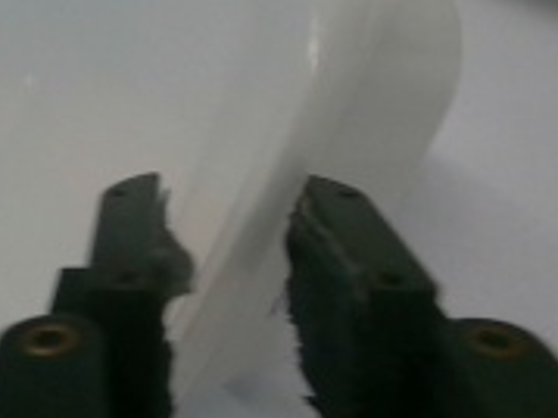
pixel 204,307 observed depth (cm) = 11.1
pixel 416,301 vs pixel 512,229 nearer camera = pixel 416,301
lens-to-pixel 14,244 distance (cm) = 15.1
pixel 45,254 depth estimate (cm) = 14.3
